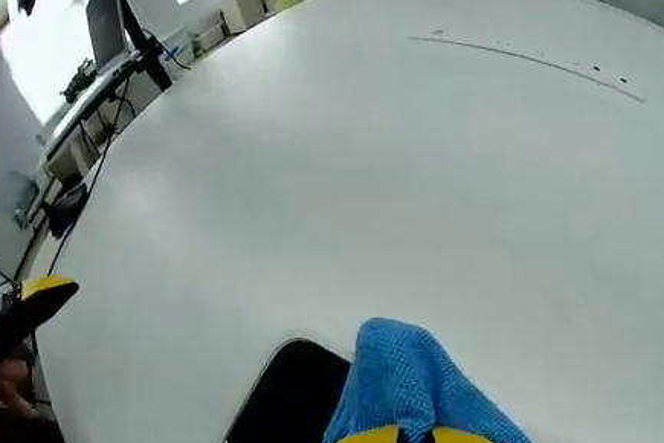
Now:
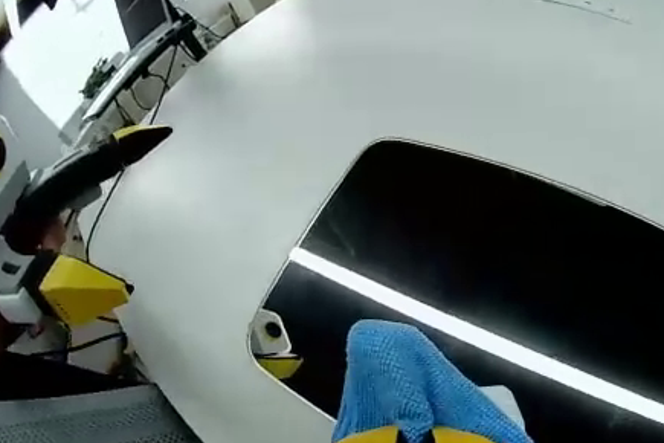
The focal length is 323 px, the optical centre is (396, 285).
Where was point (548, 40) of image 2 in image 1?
[547, 141]
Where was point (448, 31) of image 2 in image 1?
[415, 117]
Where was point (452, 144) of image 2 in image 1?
hidden
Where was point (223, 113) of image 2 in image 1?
[148, 208]
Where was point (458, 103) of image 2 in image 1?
[407, 272]
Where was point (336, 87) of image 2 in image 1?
[260, 208]
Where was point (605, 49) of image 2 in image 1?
[618, 155]
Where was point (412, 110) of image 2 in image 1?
[344, 279]
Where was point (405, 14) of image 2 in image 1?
[368, 79]
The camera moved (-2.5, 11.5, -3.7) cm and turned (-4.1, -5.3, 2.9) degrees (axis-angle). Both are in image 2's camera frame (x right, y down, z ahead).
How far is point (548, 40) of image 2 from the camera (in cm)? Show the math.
Same point in image 1: (547, 141)
Lens distortion: too large to triangulate
Depth: about 22.4 cm
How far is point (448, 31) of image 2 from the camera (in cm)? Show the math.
Same point in image 1: (415, 117)
Lens distortion: too large to triangulate
Depth: about 25.6 cm
